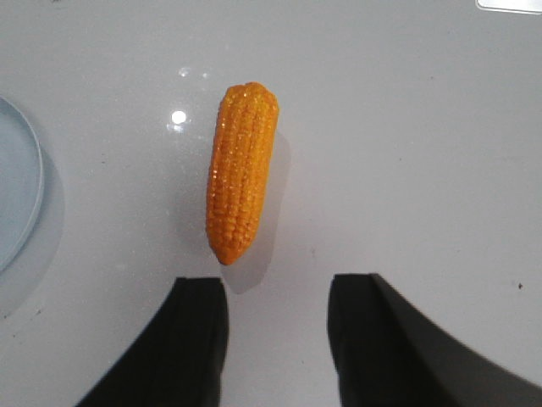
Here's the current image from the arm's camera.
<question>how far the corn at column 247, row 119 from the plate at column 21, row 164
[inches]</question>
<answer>Somewhere around 7.4 inches.</answer>
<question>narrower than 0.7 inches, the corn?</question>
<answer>Nope.</answer>
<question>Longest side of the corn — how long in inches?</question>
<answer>I'd say 5.4 inches.</answer>
